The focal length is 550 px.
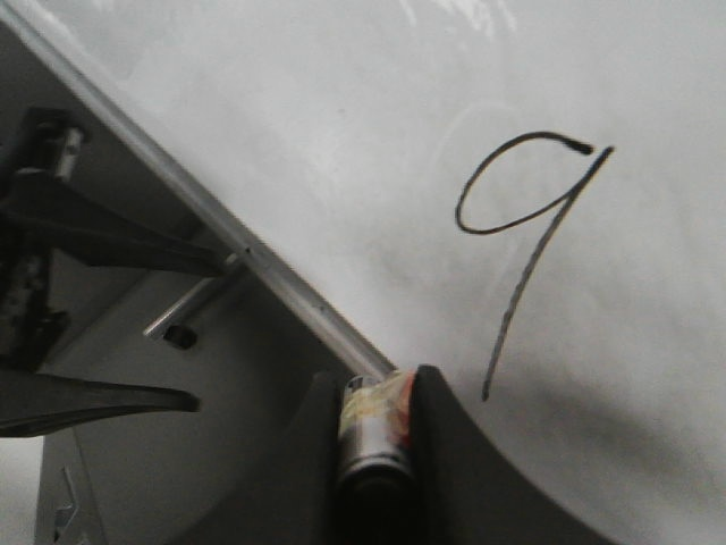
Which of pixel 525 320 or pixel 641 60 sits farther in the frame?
pixel 525 320

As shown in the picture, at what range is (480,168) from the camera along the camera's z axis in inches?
8.37

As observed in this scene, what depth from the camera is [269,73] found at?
0.281 m

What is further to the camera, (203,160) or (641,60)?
(203,160)

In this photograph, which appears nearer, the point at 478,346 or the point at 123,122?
the point at 478,346

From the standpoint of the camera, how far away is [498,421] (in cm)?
23.3

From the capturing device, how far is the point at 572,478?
0.215m

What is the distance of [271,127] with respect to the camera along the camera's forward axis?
0.948ft

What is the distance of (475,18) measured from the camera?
20.0 centimetres

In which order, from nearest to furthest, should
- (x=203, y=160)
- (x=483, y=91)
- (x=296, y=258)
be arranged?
(x=483, y=91), (x=296, y=258), (x=203, y=160)

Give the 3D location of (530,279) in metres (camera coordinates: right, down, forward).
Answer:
(0.061, 0.007, 0.209)

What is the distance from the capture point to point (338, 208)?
269 millimetres

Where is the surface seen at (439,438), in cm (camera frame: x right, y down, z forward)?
(1.1, 2.7, 8.3)

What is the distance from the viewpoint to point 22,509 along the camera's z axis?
442 millimetres

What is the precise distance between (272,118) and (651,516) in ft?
0.782

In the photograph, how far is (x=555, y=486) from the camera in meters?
0.221

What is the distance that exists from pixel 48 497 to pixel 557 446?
0.421 metres

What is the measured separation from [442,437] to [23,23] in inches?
21.77

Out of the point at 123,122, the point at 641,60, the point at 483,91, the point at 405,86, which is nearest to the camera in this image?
the point at 641,60

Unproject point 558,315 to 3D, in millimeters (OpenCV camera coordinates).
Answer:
(70, 20, 204)

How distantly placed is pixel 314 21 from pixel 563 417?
198 mm

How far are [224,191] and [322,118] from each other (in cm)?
9.9
